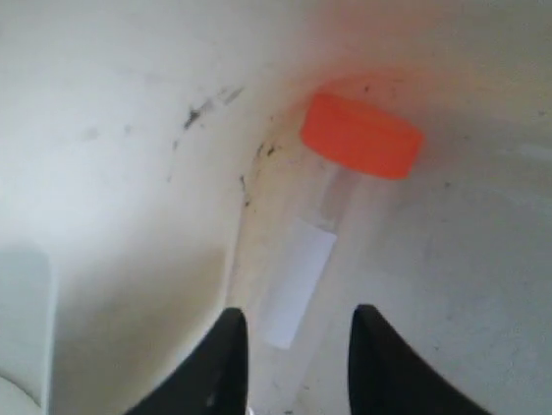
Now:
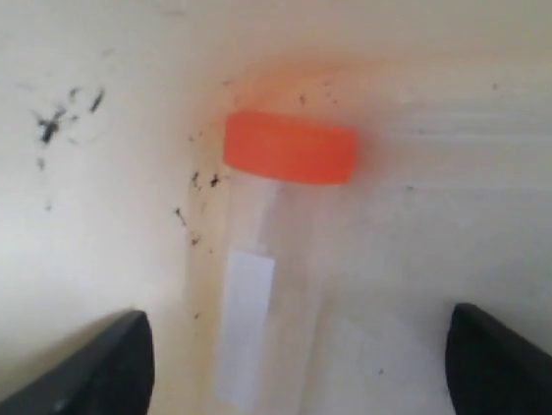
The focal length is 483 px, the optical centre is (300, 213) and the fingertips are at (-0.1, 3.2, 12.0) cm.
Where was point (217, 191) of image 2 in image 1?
[271, 160]
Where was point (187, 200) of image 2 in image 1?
[250, 168]
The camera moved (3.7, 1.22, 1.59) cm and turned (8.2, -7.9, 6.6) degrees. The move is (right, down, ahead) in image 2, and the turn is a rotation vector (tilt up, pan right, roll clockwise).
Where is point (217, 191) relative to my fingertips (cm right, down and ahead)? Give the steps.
Same point in image 1: (271, 160)
Lens distortion: small
With the camera's turn undone = (271, 160) rotated by (-8.2, 7.9, -6.6) degrees = (336, 229)
Parallax in x = 336 - 217 = 119 px
Pixels from centre = 336 - 300 = 36 px
Depth = (focal length · move right - pixels from centre · move ahead) / parallax = (483 · 3.7 - 36 · 1.59) / 119 = (1787.1 - 57.24) / 119 = 1729.86 / 119 = 14.5 cm
Right of the camera = (x - centre x) · depth / focal length = (217 - 300) · 14.5 / 483 = -2.5 cm
Down from the camera = (y - centre y) · depth / focal length = (191 - 213) · 14.5 / 483 = -0.7 cm
Offset = (right, down, depth) - fingertips = (-2.5, -0.7, 14.5) - (-0.1, 3.2, 12.0) = (-2.4, -3.9, 2.5) cm
Would closing now pinch that exact spot? no
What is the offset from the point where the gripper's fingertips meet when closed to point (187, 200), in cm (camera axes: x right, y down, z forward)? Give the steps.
Same point in image 1: (250, 168)
Lens distortion: small
With the camera's turn undone = (250, 168) rotated by (-8.2, 7.9, -6.6) degrees = (316, 239)
Parallax in x = 316 - 187 = 129 px
Pixels from centre = 316 - 300 = 16 px
Depth = (focal length · move right - pixels from centre · move ahead) / parallax = (483 · 3.7 - 16 · 1.59) / 129 = (1787.1 - 25.44) / 129 = 1761.66 / 129 = 13.7 cm
Right of the camera = (x - centre x) · depth / focal length = (187 - 300) · 13.7 / 483 = -3.2 cm
Down from the camera = (y - centre y) · depth / focal length = (200 - 213) · 13.7 / 483 = -0.4 cm
Offset = (right, down, depth) - fingertips = (-3.2, -0.4, 13.7) - (-0.1, 3.2, 12.0) = (-3.1, -3.6, 1.7) cm
Would closing now pinch that exact spot? no
